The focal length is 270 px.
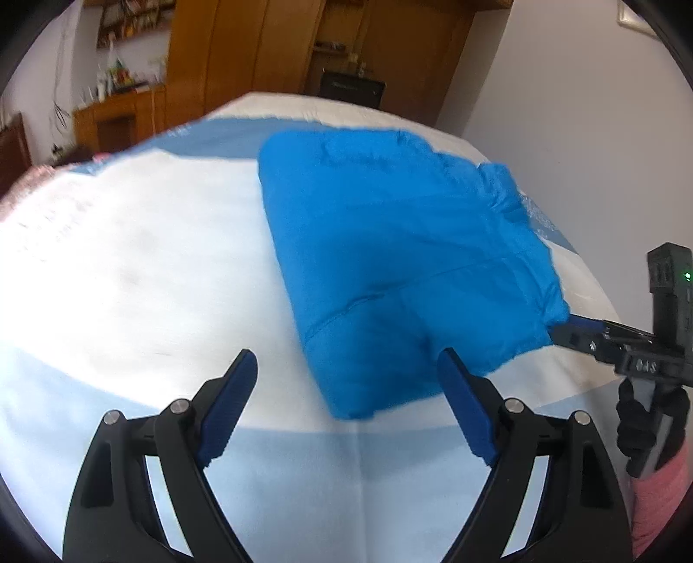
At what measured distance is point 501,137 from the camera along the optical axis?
1.34 meters

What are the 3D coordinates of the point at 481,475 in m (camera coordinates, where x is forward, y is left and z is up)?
(0.137, -0.098, -0.137)

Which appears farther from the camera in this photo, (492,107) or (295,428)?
(492,107)

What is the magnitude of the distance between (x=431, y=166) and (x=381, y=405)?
0.552 ft

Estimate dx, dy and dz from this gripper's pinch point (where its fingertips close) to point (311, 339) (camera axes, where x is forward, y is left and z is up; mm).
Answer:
(3, 18, 7)

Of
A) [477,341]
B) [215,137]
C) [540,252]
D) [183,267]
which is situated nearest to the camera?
[477,341]

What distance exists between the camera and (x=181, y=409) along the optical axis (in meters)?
0.06

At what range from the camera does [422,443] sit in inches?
5.94

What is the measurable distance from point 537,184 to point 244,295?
1.52m

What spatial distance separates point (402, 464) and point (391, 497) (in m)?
0.02

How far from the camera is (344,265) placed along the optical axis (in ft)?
0.47

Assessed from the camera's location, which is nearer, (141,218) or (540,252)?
(540,252)

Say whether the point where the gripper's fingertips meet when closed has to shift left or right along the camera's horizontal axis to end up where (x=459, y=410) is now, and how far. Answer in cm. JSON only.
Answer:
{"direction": "right", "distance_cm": 4.3}

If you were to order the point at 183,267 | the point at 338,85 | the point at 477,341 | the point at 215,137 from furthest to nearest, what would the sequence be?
the point at 338,85, the point at 215,137, the point at 183,267, the point at 477,341

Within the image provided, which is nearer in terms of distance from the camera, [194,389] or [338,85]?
[194,389]

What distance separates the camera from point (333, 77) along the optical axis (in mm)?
1337

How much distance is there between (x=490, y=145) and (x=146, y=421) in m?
2.03

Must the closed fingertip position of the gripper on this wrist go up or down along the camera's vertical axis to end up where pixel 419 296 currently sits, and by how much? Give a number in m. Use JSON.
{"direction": "up", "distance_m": 0.029}

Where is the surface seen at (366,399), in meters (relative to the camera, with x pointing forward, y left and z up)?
(0.118, -0.010, -0.054)

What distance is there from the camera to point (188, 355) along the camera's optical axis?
15.5cm

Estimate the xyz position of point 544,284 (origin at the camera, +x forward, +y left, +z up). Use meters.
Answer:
(0.150, -0.140, 0.001)

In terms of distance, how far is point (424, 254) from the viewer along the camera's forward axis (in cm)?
14.6

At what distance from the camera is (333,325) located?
0.13m

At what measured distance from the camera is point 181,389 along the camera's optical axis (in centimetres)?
13.8

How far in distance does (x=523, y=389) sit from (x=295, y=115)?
30.03 inches

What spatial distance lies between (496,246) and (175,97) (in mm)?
2247

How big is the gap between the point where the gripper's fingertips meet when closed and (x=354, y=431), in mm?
59
